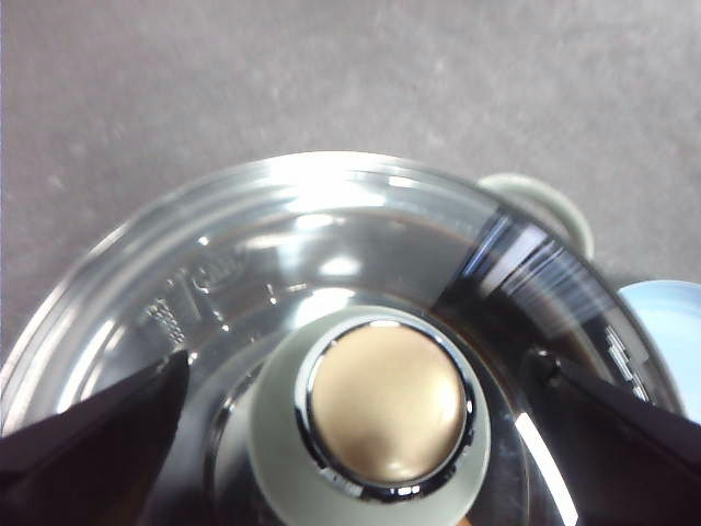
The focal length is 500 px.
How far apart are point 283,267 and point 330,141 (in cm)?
20.6

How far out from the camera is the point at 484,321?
24.3cm

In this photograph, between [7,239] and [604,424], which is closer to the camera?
[604,424]

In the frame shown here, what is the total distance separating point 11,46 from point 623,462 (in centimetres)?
52.3

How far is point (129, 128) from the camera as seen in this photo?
0.390 m

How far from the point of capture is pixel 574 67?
1.585 ft

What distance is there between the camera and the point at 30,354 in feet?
0.570

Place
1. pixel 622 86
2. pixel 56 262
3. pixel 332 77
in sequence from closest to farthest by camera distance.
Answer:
pixel 56 262, pixel 332 77, pixel 622 86

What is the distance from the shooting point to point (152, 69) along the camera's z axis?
421 millimetres

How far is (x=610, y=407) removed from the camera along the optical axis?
0.317 feet

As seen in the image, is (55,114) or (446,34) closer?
(55,114)

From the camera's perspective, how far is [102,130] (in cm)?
38.6

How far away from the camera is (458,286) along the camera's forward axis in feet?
0.788

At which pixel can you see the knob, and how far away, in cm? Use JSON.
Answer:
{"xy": [385, 400], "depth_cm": 12.6}

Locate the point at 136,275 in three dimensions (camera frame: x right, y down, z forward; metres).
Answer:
(-0.085, 0.005, 0.191)

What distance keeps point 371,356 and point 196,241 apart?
0.103 metres

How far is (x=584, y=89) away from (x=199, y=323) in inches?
16.72

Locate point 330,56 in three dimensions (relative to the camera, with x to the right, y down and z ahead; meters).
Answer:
(-0.026, -0.188, 0.453)
